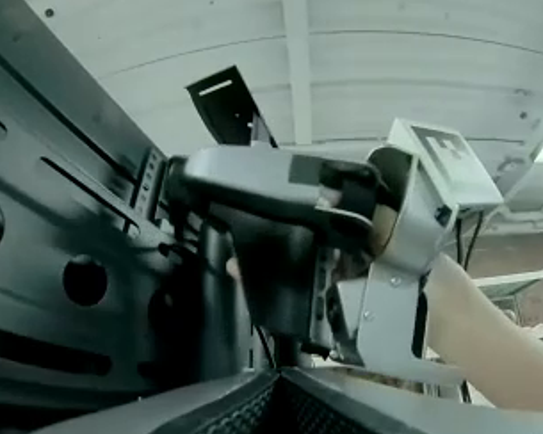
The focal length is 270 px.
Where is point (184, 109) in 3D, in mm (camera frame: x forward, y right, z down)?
(1781, -599, -753)

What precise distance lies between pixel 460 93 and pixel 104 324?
2.151 meters

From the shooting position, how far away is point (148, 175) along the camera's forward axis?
0.985 ft

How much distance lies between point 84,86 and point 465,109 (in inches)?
85.42

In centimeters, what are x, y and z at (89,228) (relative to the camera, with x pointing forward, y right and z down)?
(14.8, -11.1, 0.5)

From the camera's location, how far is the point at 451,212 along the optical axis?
0.390 ft

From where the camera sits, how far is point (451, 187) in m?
0.128

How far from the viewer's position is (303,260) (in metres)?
0.167

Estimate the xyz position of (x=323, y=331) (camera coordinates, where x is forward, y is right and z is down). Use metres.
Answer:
(0.158, 0.033, 0.072)

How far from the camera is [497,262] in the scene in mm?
2388

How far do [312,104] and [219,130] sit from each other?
1.360 m

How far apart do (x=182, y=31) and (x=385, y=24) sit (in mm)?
1096

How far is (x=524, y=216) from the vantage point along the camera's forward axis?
2227 mm

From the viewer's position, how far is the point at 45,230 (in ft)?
0.390

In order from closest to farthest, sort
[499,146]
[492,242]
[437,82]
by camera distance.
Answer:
1. [437,82]
2. [499,146]
3. [492,242]

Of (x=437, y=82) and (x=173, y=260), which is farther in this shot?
(x=437, y=82)

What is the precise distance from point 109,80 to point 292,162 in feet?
6.431

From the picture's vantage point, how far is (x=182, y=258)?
22.9 cm

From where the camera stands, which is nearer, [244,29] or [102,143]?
[102,143]

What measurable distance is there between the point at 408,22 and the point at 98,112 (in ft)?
5.333

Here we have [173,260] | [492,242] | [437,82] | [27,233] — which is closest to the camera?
[27,233]

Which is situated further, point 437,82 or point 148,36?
point 437,82

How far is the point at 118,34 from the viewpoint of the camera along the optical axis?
1.286 m
